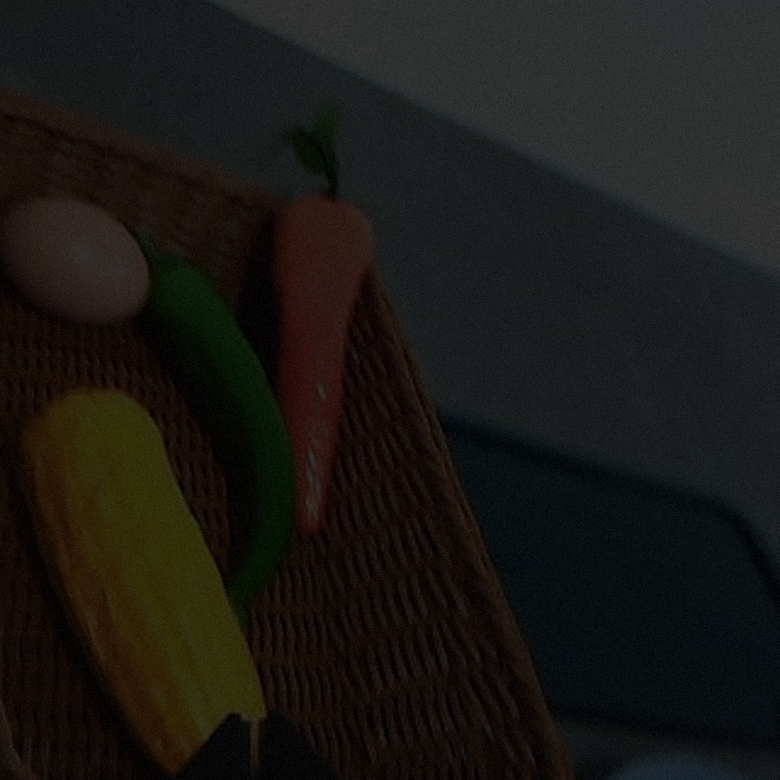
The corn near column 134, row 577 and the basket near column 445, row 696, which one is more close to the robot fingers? Of the corn near column 134, row 577 and the basket near column 445, row 696, the manipulator's fingertips sit nearer to the corn.
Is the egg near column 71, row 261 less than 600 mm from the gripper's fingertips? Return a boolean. true
